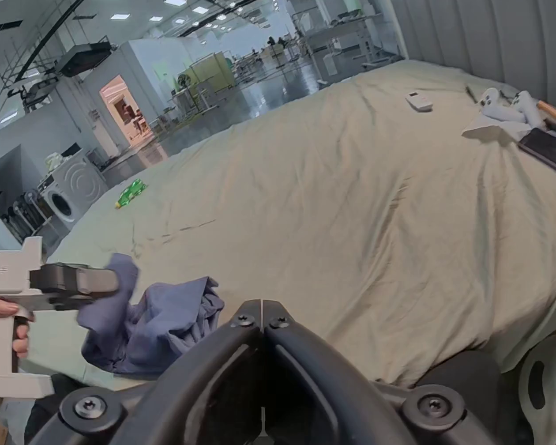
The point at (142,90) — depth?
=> 583.7 centimetres
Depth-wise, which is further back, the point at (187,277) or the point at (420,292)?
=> the point at (187,277)
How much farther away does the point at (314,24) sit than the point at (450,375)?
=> 524.2 centimetres
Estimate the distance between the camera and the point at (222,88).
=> 634.3 centimetres
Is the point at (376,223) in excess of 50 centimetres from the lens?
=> no
